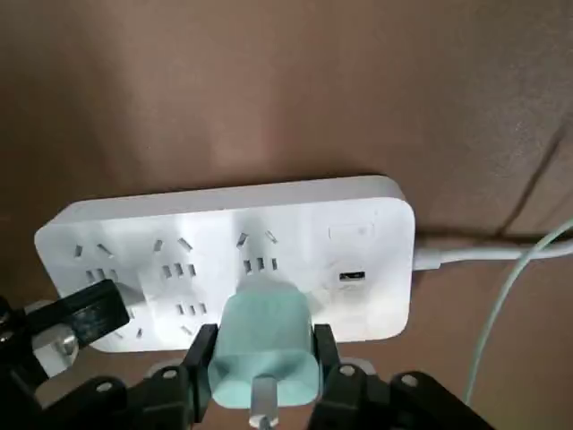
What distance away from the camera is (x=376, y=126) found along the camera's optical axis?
16.5 centimetres

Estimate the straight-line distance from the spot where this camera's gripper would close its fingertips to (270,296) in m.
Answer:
0.019

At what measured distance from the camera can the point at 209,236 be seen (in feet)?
0.534

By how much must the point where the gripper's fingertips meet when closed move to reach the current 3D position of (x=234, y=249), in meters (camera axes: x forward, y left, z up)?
(0.010, 0.017, 0.039)

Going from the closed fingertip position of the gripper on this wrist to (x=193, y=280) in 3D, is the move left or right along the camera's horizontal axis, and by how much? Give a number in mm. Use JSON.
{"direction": "left", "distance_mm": 39}

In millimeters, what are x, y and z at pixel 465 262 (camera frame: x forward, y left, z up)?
(201, -103, -27)

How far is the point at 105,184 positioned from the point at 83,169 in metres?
0.012

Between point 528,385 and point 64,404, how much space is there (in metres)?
0.292

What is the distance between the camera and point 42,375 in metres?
0.144

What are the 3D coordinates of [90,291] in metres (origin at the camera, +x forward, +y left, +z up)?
(0.167, 0.095, -0.036)

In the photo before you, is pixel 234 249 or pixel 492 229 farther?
pixel 492 229

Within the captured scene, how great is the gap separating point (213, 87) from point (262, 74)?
23 mm

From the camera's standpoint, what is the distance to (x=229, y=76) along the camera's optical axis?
0.156 m

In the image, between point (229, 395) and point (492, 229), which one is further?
point (492, 229)

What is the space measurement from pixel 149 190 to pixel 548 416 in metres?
0.331

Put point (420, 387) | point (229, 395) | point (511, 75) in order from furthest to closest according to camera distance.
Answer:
point (511, 75), point (229, 395), point (420, 387)

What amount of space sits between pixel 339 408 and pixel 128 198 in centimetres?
14.7

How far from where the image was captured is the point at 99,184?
0.592ft

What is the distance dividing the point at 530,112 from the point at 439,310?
0.123 metres

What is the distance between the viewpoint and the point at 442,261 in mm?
178

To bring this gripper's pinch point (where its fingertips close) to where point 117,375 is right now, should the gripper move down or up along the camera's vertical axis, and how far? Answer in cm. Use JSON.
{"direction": "down", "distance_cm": 6.1}

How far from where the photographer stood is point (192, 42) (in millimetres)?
149

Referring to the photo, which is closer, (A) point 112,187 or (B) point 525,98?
(B) point 525,98

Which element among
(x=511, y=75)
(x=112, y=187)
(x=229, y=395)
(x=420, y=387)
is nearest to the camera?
(x=420, y=387)

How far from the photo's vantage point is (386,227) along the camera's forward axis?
0.158 meters

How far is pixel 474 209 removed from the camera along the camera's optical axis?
7.27 inches

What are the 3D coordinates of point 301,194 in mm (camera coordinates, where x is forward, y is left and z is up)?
(162, -6, 10)
